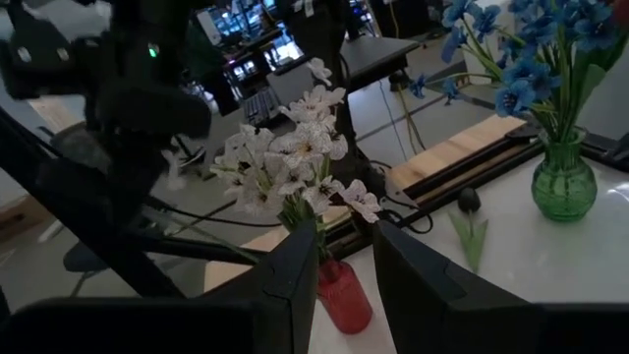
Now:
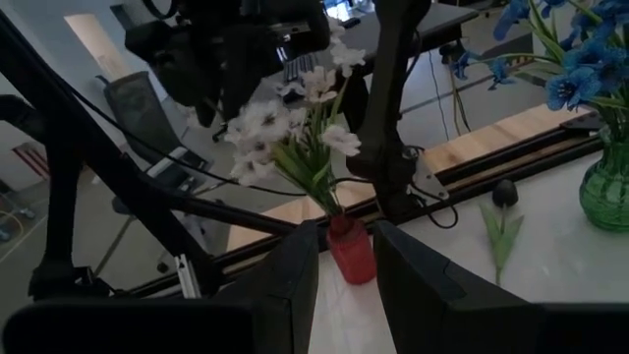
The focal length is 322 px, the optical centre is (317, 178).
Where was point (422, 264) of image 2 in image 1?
on the gripper
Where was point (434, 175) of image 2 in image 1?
[403, 191]
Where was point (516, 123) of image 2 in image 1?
[468, 137]
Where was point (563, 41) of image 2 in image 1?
[498, 62]
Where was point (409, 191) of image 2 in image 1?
[382, 208]
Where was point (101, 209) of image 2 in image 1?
[51, 269]
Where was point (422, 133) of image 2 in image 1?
[381, 158]
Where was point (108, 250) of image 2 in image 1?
hidden
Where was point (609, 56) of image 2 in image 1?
[538, 70]
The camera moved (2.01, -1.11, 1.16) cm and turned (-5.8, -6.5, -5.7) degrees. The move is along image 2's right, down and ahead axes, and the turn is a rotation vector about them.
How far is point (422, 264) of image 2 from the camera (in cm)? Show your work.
Match in image 1: it moves with the camera, so can't triangulate
Estimated depth ≈ 7.4 cm
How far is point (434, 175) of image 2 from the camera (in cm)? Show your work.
Match in image 1: (403, 191)
Lens distortion: small
Corrected for the turn = (403, 191) rotated by (5.8, 6.5, 5.7) degrees = (443, 169)
Shift in x = 443 - 434 = 9 px, too small to triangulate
Estimated depth ≈ 59.4 cm
